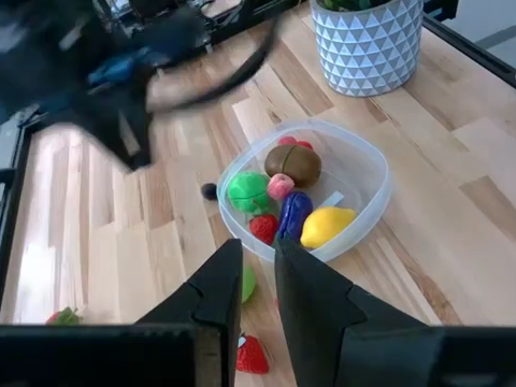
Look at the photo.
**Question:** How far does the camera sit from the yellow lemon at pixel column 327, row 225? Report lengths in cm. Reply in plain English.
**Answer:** Approximately 32.8 centimetres.

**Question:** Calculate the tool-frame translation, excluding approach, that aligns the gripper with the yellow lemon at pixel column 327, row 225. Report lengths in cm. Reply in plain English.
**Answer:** Move the gripper 7.8 centimetres to the right and 8.2 centimetres down.

